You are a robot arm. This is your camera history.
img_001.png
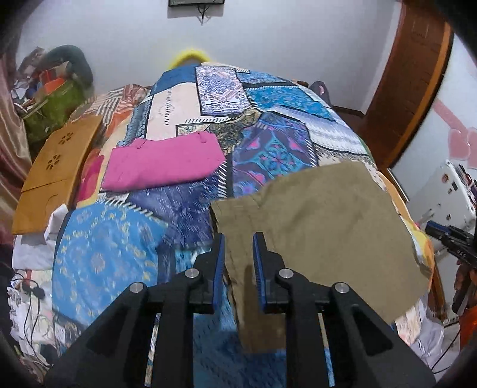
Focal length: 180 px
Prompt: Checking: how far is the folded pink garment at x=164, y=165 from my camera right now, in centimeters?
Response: 33.5

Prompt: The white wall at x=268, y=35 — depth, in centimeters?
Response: 109.3

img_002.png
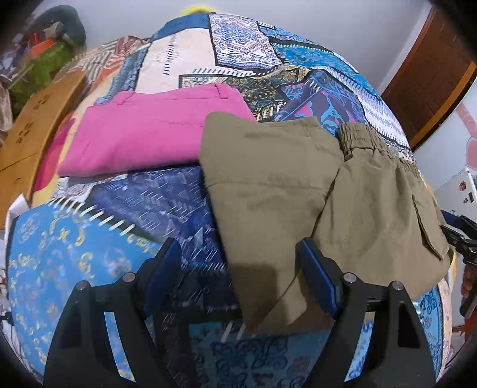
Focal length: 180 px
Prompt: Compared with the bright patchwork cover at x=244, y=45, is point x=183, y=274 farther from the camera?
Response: No

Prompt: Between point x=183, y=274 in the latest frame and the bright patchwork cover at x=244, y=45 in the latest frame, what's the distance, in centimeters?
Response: 49.8

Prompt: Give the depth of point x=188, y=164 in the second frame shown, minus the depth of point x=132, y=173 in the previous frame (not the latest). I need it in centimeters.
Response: -13.1

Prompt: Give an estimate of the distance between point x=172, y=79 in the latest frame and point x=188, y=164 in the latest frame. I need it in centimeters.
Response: 23.7

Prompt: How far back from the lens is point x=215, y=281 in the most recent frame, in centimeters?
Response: 11.0

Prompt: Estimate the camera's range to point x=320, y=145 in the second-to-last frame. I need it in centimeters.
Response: 42.4

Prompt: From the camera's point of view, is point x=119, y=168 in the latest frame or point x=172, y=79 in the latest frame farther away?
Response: point x=172, y=79 in the latest frame

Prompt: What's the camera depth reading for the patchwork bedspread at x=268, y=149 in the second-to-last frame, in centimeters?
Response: 36.5

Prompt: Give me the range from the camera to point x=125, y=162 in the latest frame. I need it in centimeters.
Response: 15.8

